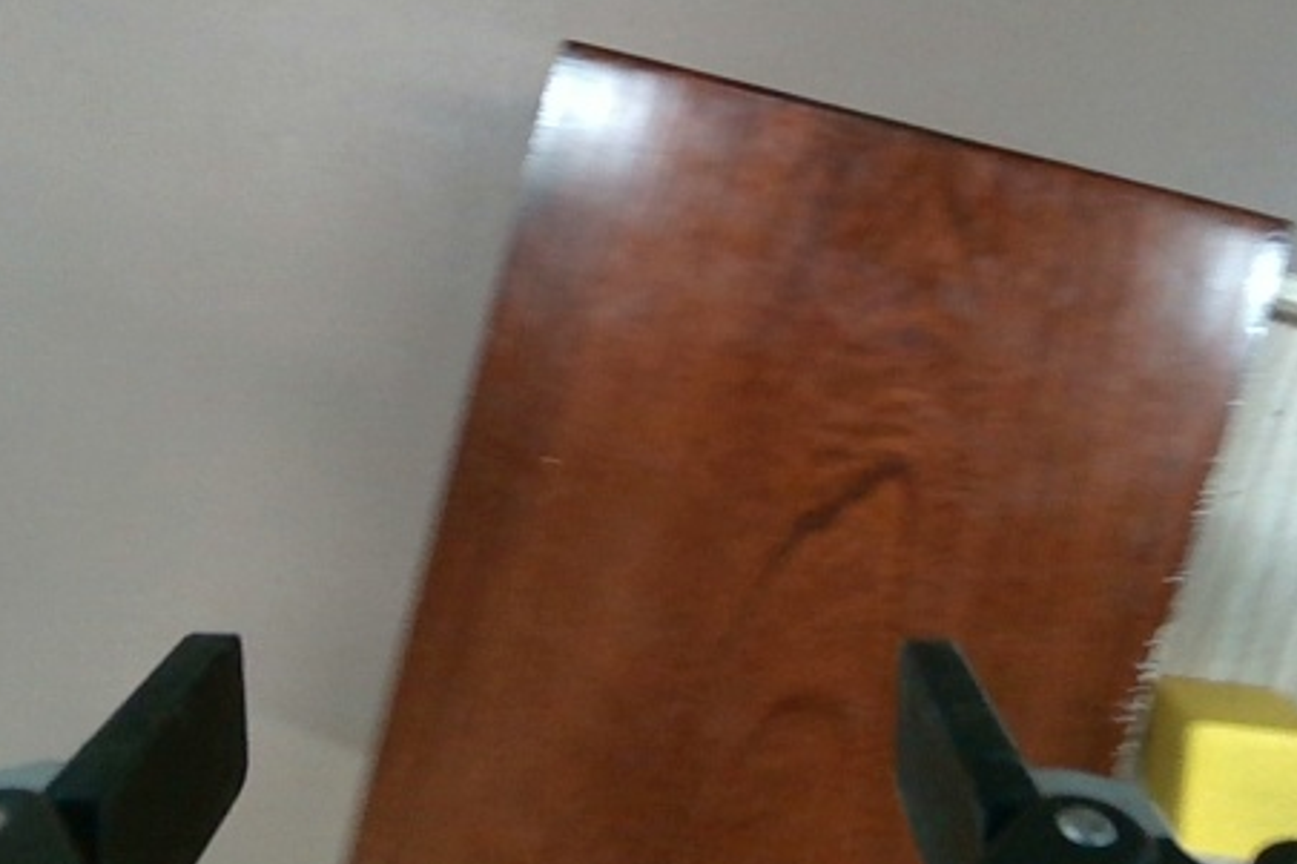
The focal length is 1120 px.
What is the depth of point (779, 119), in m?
0.39
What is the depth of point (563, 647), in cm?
40.9
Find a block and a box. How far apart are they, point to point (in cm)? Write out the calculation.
Block: pixel (1235, 764), depth ≈ 39.9 cm
Box: pixel (807, 555), depth ≈ 39.1 cm
Gap in the image plane ≈ 17.5 cm
Depth gap = 39.9 - 39.1 = 0.8 cm
Straight-line distance = √(gap in the image plane² + depth gap²) = √(17.5² + 0.8²) = 17.5 cm
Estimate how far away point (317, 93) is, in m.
0.66
